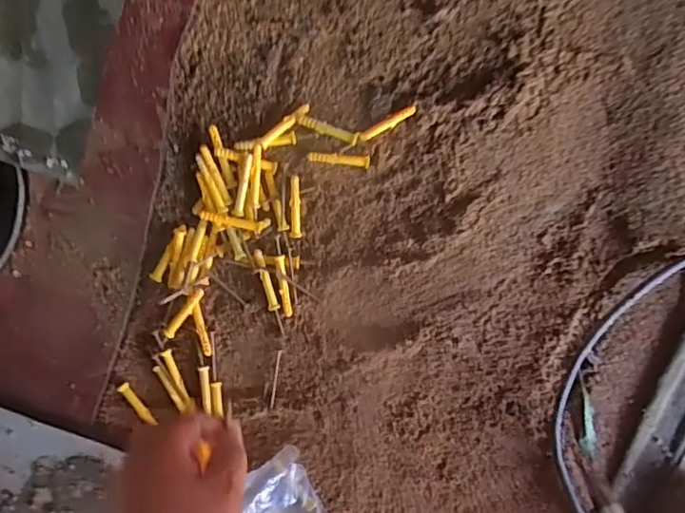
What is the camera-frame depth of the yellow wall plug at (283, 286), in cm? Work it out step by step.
Opposite edges: (279, 255), (289, 317)
Actual size across the line of sight ≈ 5.8 cm
Size in the image = √((289 - 279)² + (317 - 255)²) = 63 px
Focal length ≈ 590 px
Depth = focal length · actual size / size in the image = 590 · 5.8 / 63 = 54.3 cm
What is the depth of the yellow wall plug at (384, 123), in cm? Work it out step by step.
Opposite edges: (358, 141), (416, 107)
Actual size across the line of sight ≈ 6.2 cm
Size in the image = √((416 - 358)² + (141 - 107)²) = 67 px
Depth = focal length · actual size / size in the image = 590 · 6.2 / 67 = 54.6 cm
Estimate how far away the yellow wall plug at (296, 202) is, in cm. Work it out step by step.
Opposite edges: (294, 175), (295, 238)
Actual size across the line of sight ≈ 5.9 cm
Size in the image = √((295 - 294)² + (238 - 175)²) = 63 px
Depth = focal length · actual size / size in the image = 590 · 5.9 / 63 = 55.3 cm
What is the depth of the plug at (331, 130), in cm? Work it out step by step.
Opposite edges: (297, 119), (357, 140)
Actual size across the line of sight ≈ 5.8 cm
Size in the image = √((357 - 297)² + (140 - 119)²) = 64 px
Depth = focal length · actual size / size in the image = 590 · 5.8 / 64 = 53.5 cm
